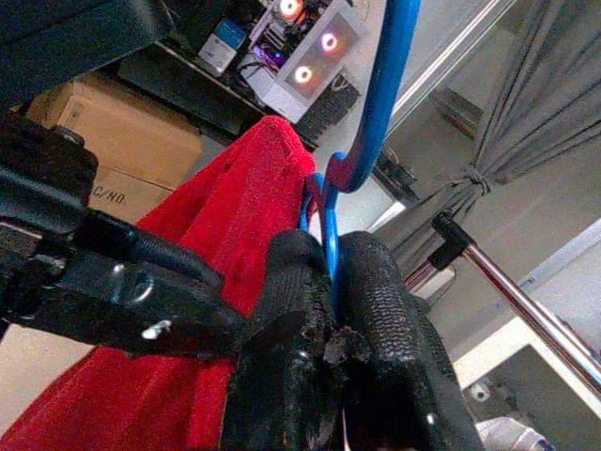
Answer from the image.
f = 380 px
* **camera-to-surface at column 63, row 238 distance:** 10.0 centimeters
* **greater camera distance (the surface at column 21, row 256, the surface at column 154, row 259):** the surface at column 154, row 259
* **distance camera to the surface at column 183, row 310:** 11.8 centimeters
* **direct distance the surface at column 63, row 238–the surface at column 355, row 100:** 136.1 centimeters
